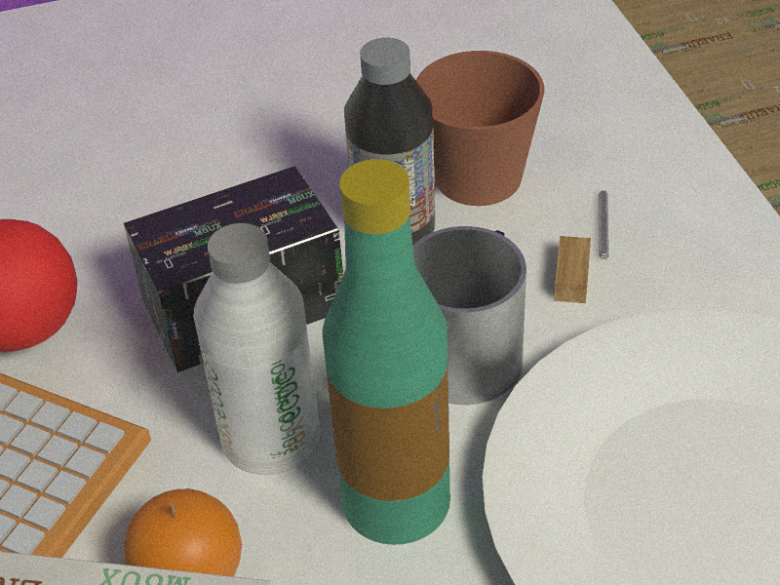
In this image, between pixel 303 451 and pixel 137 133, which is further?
pixel 137 133

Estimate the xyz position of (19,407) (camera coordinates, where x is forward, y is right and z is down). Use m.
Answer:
(0.768, -0.216, 0.067)

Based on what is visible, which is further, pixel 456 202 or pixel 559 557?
pixel 456 202

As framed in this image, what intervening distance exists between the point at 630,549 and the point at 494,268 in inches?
7.23

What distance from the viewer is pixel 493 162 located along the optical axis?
864 millimetres

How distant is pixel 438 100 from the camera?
902 mm

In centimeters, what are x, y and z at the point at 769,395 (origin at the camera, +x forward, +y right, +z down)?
(76.3, 22.0, 5.9)

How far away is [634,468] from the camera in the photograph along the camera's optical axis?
734 mm

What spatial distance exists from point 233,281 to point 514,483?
19.0cm

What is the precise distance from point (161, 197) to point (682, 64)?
173.3 cm

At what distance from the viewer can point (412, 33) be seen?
1.047m

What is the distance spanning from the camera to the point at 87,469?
734 mm

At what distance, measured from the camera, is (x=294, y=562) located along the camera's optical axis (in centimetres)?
70.6

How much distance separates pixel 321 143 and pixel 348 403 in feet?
1.173

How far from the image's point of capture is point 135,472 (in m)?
0.753

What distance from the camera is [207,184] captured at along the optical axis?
92.8 cm

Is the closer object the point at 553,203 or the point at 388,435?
the point at 388,435
